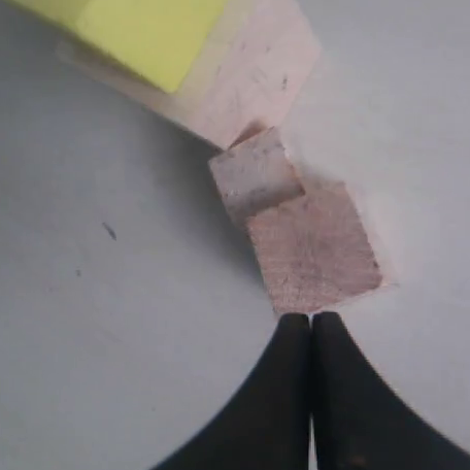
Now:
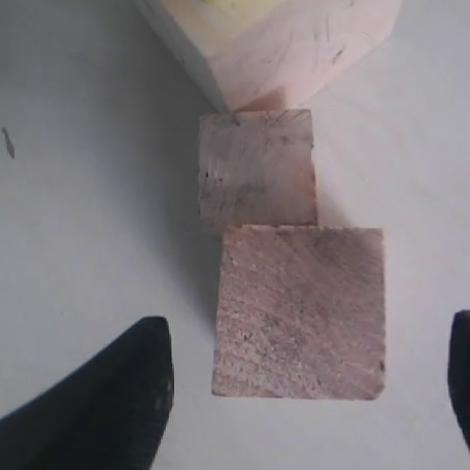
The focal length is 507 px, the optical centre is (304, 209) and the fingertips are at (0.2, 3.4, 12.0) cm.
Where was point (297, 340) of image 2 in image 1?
[316, 270]
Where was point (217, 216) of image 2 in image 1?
[242, 217]
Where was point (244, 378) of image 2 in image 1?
[293, 305]
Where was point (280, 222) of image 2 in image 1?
[279, 203]
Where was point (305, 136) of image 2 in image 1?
[277, 144]
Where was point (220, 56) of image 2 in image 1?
[194, 122]
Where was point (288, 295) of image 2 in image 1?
[300, 245]
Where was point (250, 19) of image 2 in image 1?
[202, 92]
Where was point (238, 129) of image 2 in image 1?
[233, 159]
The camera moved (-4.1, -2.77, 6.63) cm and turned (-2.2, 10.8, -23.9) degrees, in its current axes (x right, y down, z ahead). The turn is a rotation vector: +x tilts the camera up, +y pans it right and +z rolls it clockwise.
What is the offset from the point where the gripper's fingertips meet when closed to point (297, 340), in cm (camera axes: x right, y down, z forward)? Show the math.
In image 1: (316, 270)
Lens distortion: small
With the camera's turn undone = (316, 270) rotated by (2.2, -10.8, 23.9) degrees = (200, 231)
Disparity in y = 231 - 340 = -109 px
Pixels from centre = 231 - 209 = 22 px
Depth = (focal length × move down - pixels from centre × move ahead) / disparity = (507 × (-2.77) - 22 × 6.63) / (-109) = (-1404.39 - 145.86) / (-109) = -1550.25 / (-109) = 14.2 cm
Right of the camera = (x - centre x) × depth / focal length = (297 - 304) × 14.2 / 507 = -0.2 cm
Down from the camera = (y - centre y) × depth / focal length = (340 - 209) × 14.2 / 507 = 3.7 cm
Offset = (right, down, depth) - fingertips = (-0.2, 3.7, 14.2) - (0.2, 3.4, 12.0) = (-0.4, 0.3, 2.2) cm
Would closing now pinch that exact spot? no
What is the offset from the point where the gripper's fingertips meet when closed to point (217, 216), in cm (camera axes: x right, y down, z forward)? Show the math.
In image 1: (242, 217)
Lens distortion: small
With the camera's turn undone = (242, 217) rotated by (2.2, -10.8, 23.9) degrees = (151, 151)
Disparity in x = 151 - 217 = -66 px
Pixels from centre = 151 - 304 = -153 px
Depth = (focal length × move right - pixels from centre × move ahead) / disparity = (507 × (-4.1) - (-153) × 6.63) / (-66) = (-2078.7 - (-1014.39)) / (-66) = -1064.31 / (-66) = 16.1 cm
Right of the camera = (x - centre x) × depth / focal length = (217 - 304) × 16.1 / 507 = -2.8 cm
Down from the camera = (y - centre y) × depth / focal length = (216 - 209) × 16.1 / 507 = 0.2 cm
Offset = (right, down, depth) - fingertips = (-2.8, 0.2, 16.1) - (0.2, 3.4, 12.0) = (-3.0, -3.2, 4.1) cm
Would closing now pinch that exact spot? no
